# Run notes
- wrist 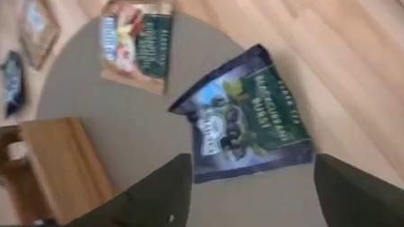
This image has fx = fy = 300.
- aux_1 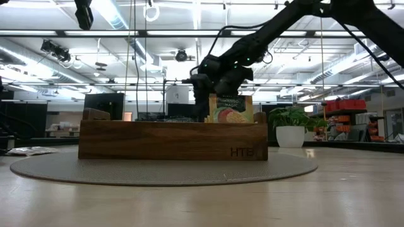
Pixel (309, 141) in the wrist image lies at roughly 14.3 cm from the camera.
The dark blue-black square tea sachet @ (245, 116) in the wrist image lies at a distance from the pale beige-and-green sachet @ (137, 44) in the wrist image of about 10.6 cm.
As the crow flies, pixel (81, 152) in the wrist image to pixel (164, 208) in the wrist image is 21.6 cm.
